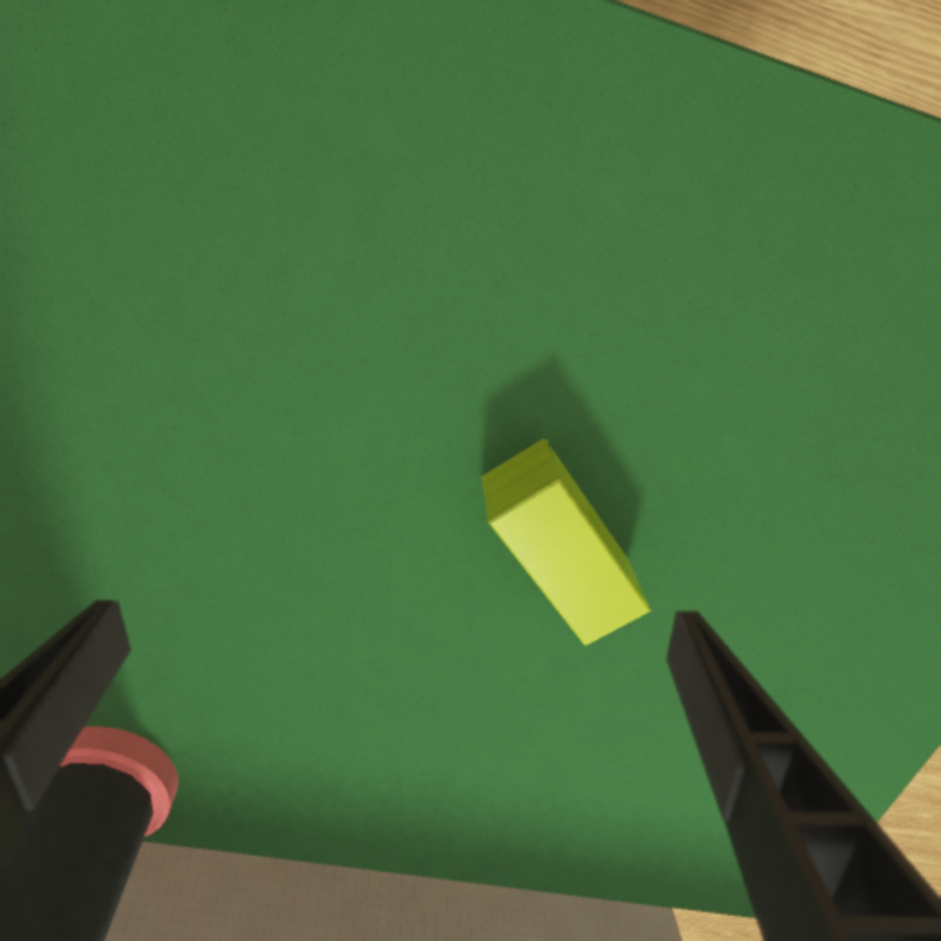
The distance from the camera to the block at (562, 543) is 34 cm.
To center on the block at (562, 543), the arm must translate right.
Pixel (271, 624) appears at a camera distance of 41 cm.
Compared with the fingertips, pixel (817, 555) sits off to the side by 21 cm right.
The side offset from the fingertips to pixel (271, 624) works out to 10 cm left.
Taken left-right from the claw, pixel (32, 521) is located 22 cm left.
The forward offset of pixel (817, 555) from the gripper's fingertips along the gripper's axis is 25 cm.
